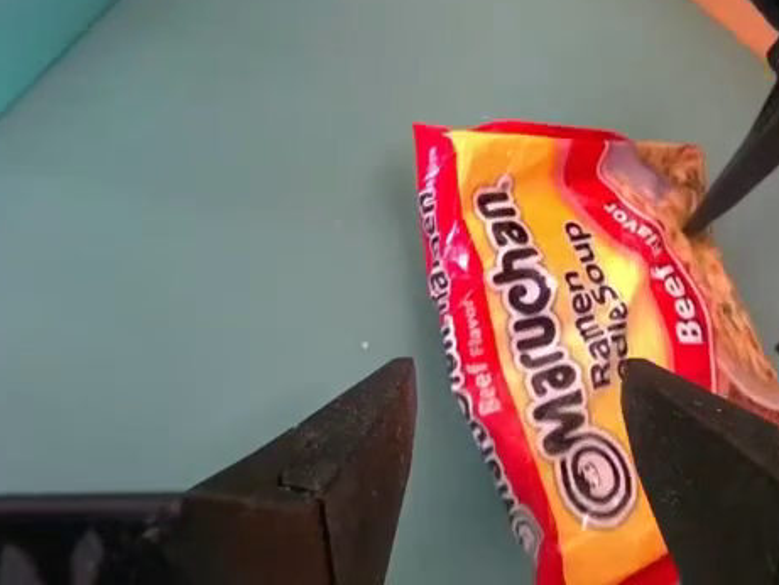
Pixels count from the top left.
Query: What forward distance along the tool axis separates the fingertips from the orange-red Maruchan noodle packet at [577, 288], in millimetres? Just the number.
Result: 39
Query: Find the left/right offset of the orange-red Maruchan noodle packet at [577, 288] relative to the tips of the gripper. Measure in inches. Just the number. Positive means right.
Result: +0.7
